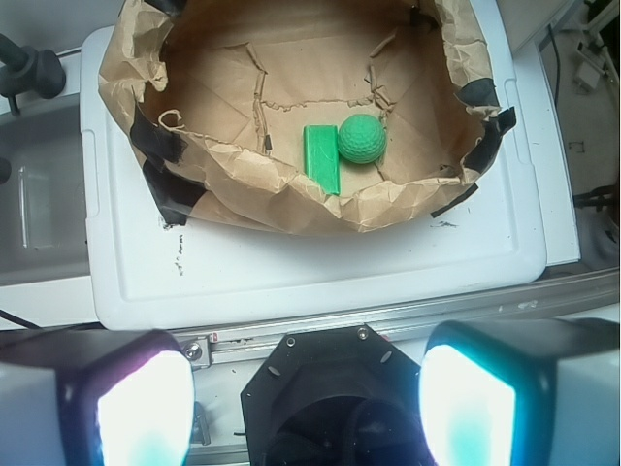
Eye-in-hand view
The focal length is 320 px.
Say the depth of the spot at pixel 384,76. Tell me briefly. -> The camera is 11.9 inches from the spot at pixel 384,76.
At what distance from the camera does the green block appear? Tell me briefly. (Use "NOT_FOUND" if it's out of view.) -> About 11.1 inches.
